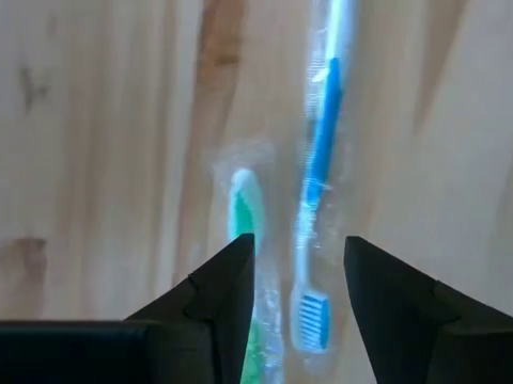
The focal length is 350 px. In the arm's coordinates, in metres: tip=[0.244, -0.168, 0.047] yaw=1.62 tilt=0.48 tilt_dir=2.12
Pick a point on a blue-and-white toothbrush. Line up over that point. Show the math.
Blue-and-white toothbrush: pixel (311, 308)
Where the gripper would land: (250, 228)
Error right in the picture ~ 0.033 m
Error up in the picture ~ -0.045 m
Picture right, in the arm's axes = (cos(yaw), sin(yaw)) = (cos(1.62), sin(1.62)) = (-0.049, 0.999)
Picture up, in the arm's axes = (-sin(yaw), cos(yaw)) = (-0.999, -0.049)
Move = error right * picture right + error up * picture up = 0.033 * (-0.049, 0.999) + (-0.045) * (-0.999, -0.049) = (0.043, 0.035) m
Target = tip + move = (0.244, -0.168) + (0.043, 0.035) = (0.287, -0.133) m
Length of the move = sqrt(0.043**2 + 0.035**2) = 0.055 m
Lined up before moving (within 0.02 m)? 0.055 >= 0.02, so no
